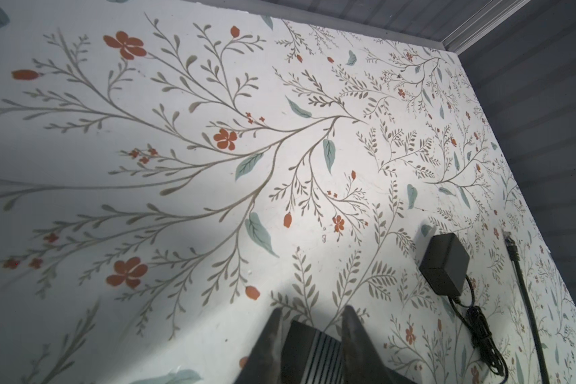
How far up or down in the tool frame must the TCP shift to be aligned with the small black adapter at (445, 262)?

Down by 6.9 cm

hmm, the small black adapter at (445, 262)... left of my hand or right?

Right

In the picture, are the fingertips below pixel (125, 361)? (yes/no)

No

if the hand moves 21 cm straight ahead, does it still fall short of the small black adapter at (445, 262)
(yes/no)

No

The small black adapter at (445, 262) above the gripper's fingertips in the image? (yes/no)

Yes

